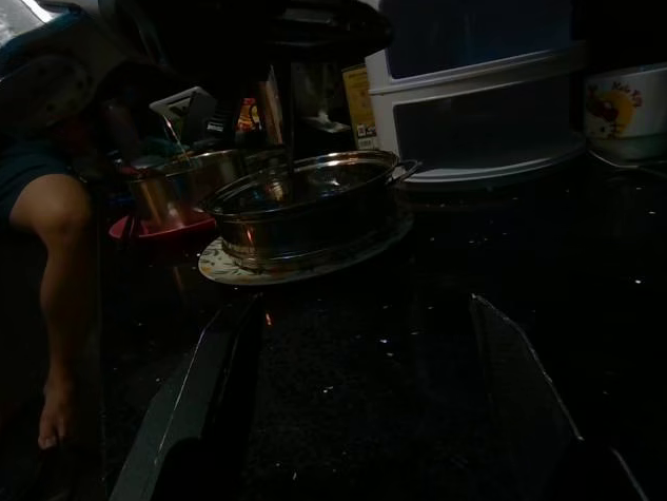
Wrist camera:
Operator: depth from camera for the surface at (508, 164)
(Unit: cm) No need to be exact.
Robot: 44 cm
Operator: depth from camera for the surface at (635, 104)
(Unit: cm) No need to be exact.
Robot: 41 cm
Operator: depth from camera for the surface at (392, 425)
(Unit: cm) No need to be exact.
Robot: 17 cm
Operator: depth from camera for the surface at (387, 29)
(Unit: cm) No need to be exact.
Robot: 23 cm
Operator: depth from camera for the surface at (492, 216)
(Unit: cm) No need to be exact.
Robot: 37 cm
Operator: depth from camera for the surface at (307, 96)
(Unit: cm) No need to be exact.
Robot: 72 cm
